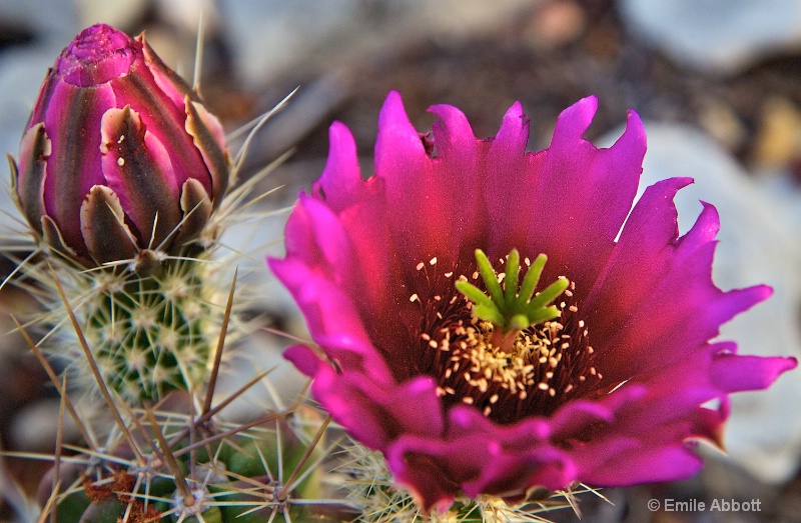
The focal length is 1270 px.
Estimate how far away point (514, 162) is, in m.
0.173
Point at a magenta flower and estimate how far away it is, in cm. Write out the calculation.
Location: (538, 368)
Opposite edges: (289, 228), (762, 388)
Apparent span = √((762 − 289)² + (388 − 228)²) = 499 px
Actual span ≈ 6.6 cm
Distance from the camera = focal length × actual span / apparent span = 1270 × 6.6 / 499 = 16.8 cm
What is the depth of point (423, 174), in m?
0.171
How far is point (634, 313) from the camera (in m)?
0.170
